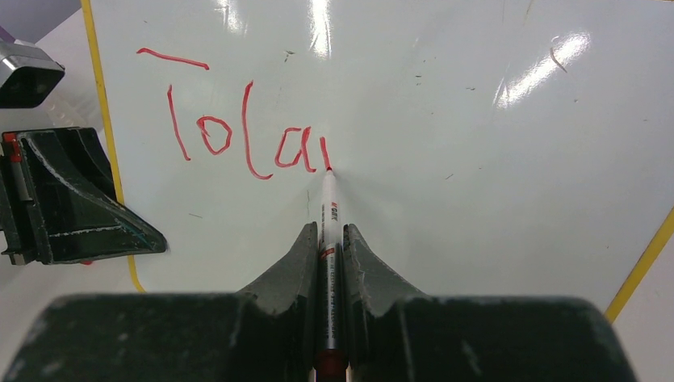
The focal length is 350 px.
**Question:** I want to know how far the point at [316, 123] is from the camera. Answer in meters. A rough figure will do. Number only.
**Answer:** 0.20

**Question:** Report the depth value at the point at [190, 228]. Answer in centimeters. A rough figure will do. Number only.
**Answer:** 27

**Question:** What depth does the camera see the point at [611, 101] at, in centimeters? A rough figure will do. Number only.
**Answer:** 16

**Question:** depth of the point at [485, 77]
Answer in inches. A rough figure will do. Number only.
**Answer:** 7

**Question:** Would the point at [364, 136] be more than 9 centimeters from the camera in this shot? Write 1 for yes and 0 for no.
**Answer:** 1

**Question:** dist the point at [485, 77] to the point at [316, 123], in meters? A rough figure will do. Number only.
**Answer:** 0.09

